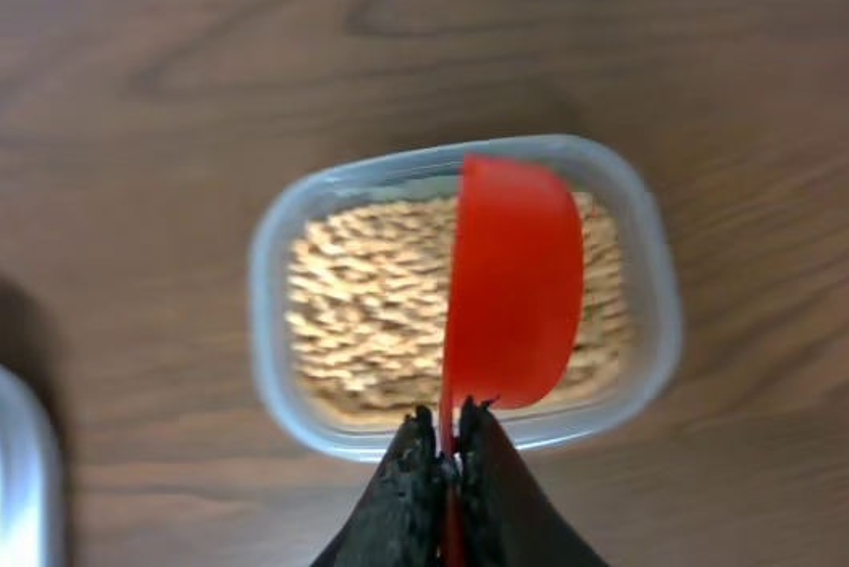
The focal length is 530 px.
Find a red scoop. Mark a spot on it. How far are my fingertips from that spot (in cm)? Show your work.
Where the fingertips would meet: at (431, 466), depth ≈ 9.5 cm
Red scoop: at (514, 285), depth ≈ 10.6 cm
Forward = object depth - fingertip depth = 10.6 - 9.5 = 1.1 cm
Right of the fingertips ≈ 1.7 cm
Down from the fingertips ≈ -3.2 cm
Distance = √(forward² + right² + down²) = √(1.1² + 1.7² + (-3.2)²) = 3.8 cm
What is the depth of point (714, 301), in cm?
26.6
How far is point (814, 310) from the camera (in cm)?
26.1
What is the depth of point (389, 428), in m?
0.205
